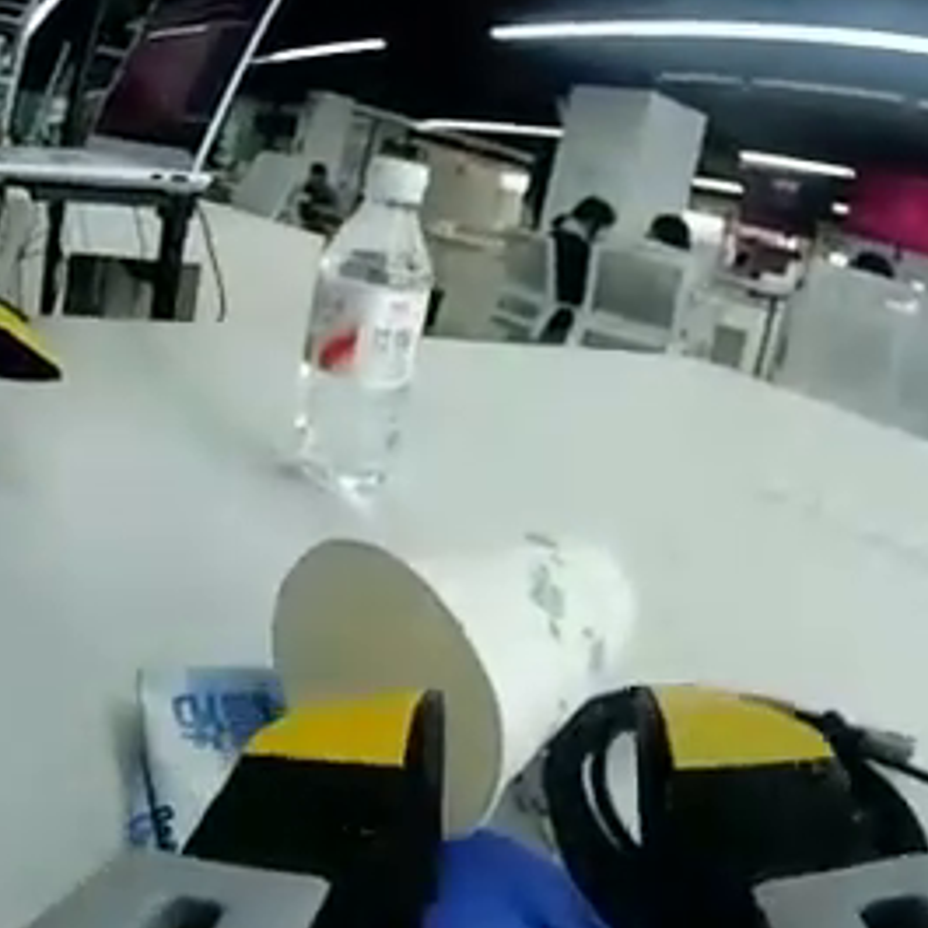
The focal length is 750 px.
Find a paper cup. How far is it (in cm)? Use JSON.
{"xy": [516, 628], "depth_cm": 16.0}
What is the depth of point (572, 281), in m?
3.555
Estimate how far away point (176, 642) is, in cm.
22.4
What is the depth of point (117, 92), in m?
0.830
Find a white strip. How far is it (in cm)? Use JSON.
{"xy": [866, 36], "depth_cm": 381.0}
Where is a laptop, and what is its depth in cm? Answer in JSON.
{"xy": [197, 36], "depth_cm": 74.2}
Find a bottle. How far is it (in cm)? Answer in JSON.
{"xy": [376, 278], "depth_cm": 36.8}
